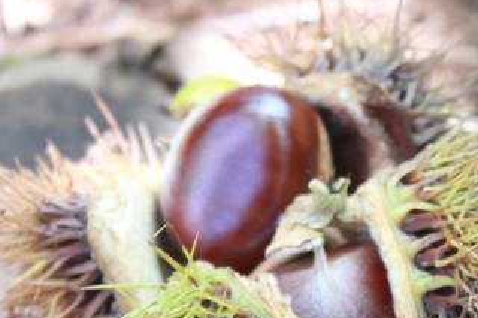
(1) Measure the width of the smaller chestnut nut seen at 241,172 from the image. Report lengths in m. No need to be exact.
Solution: about 0.02 meters
(2) The smaller chestnut nut seen at 241,172 — real length? Report lengths in m. No need to be exact.
Solution: about 0.03 meters
(3) Tell me the distance between the camera and the smaller chestnut nut seen at 241,172. Report lengths in m. No need to be exact.
Solution: about 0.22 meters
